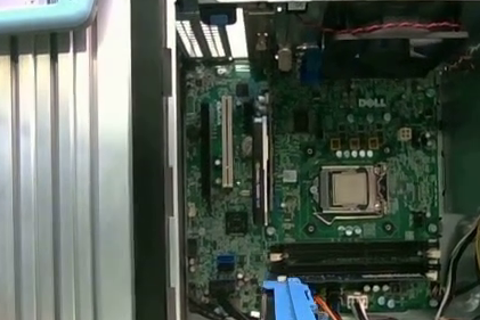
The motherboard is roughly 24.4 cm across.
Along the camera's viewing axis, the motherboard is 43.4 cm out.
